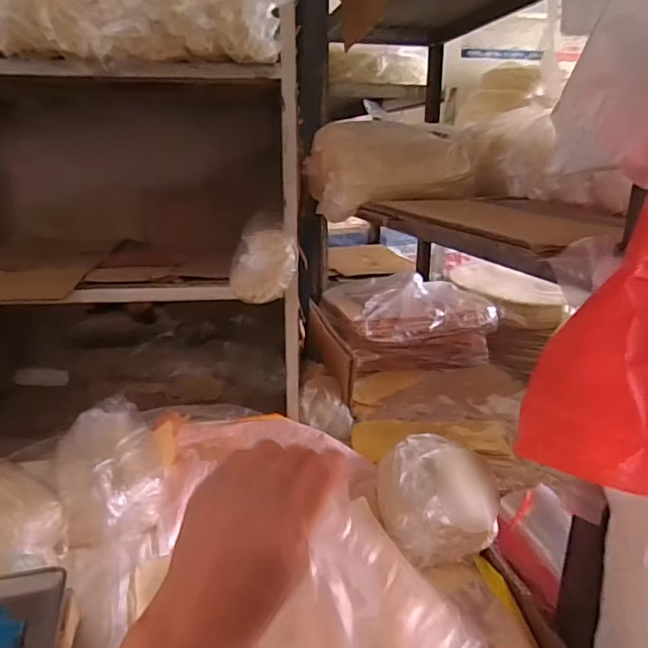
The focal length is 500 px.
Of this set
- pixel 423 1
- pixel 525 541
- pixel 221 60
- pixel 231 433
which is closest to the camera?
pixel 525 541

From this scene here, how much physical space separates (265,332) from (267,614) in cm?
114.7

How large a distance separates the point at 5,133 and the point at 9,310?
0.409m

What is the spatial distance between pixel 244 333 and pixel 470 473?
770 millimetres

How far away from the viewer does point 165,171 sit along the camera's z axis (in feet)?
4.187

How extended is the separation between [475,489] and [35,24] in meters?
0.924

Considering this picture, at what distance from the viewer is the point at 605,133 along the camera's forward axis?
343 mm

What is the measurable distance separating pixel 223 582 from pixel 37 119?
1.226m

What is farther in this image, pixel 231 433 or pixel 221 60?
pixel 231 433

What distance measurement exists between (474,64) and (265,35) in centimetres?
220.7

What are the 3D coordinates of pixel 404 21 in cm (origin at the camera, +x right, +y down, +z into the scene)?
(19.8, -74.3, 123.9)

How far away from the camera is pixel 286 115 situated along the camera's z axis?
2.756 ft

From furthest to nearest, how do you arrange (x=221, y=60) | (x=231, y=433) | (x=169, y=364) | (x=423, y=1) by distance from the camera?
(x=169, y=364), (x=423, y=1), (x=231, y=433), (x=221, y=60)

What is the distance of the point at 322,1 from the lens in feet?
4.276

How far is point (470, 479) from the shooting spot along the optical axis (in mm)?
767

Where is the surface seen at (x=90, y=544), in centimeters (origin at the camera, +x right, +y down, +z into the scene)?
(-31.2, 29.4, 67.3)

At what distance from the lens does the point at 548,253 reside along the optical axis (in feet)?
1.497

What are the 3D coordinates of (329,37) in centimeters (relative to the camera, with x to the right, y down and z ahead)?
(1.3, -72.7, 127.8)

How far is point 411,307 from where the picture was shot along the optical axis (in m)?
1.296

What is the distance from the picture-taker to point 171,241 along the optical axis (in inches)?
52.76

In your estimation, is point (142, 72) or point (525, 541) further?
point (142, 72)

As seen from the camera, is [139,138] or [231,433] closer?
[231,433]

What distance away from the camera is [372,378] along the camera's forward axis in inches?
50.14
